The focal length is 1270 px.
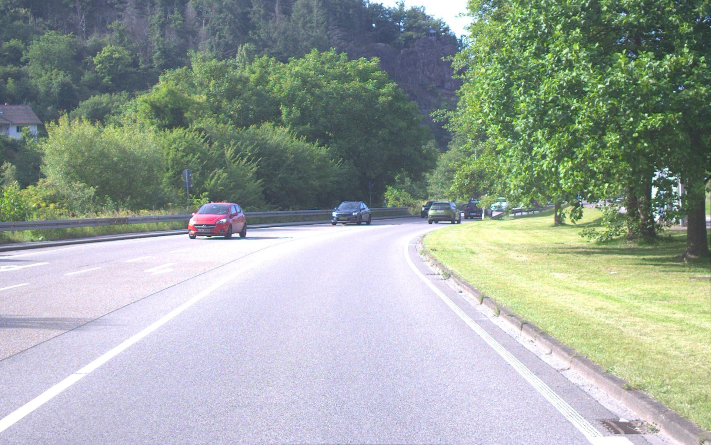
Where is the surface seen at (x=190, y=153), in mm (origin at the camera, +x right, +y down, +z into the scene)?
(-9729, -3842, 75864)

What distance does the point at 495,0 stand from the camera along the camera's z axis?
36576 mm

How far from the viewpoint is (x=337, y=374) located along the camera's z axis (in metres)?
11.3

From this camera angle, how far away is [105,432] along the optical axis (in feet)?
27.6

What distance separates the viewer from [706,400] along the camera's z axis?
356 inches

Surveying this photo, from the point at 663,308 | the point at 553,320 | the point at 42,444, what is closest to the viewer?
the point at 42,444

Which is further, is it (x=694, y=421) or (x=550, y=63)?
(x=550, y=63)

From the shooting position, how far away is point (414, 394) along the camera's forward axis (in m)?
10.2

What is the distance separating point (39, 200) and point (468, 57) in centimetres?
2901

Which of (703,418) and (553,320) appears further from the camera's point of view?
(553,320)

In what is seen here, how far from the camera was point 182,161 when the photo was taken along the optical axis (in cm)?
7466

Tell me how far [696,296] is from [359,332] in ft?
22.8

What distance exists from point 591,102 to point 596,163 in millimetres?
1580

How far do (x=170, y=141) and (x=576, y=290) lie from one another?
190ft

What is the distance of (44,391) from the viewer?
10.2 m

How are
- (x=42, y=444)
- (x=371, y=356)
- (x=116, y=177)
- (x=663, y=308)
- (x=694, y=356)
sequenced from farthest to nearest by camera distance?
1. (x=116, y=177)
2. (x=663, y=308)
3. (x=371, y=356)
4. (x=694, y=356)
5. (x=42, y=444)

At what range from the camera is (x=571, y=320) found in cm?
1507

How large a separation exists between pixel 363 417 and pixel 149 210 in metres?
59.2

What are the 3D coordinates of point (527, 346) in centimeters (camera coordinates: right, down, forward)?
(187, 136, 1355)

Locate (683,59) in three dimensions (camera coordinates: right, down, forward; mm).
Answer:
(6690, -3186, 25714)

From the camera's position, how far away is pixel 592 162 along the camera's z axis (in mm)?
24936

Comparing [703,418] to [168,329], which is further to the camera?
[168,329]

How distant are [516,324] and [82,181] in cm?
5265
